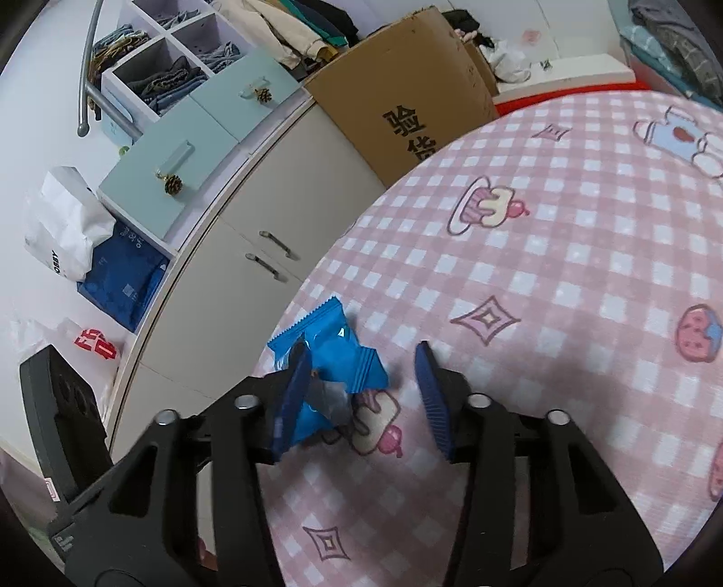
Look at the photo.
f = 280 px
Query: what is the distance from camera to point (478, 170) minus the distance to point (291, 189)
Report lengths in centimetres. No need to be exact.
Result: Roughly -54 cm
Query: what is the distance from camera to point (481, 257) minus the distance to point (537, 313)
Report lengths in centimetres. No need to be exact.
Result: Roughly 4 cm
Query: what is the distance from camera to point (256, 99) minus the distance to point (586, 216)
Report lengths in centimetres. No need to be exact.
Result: Roughly 60 cm
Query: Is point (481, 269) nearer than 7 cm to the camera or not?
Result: No
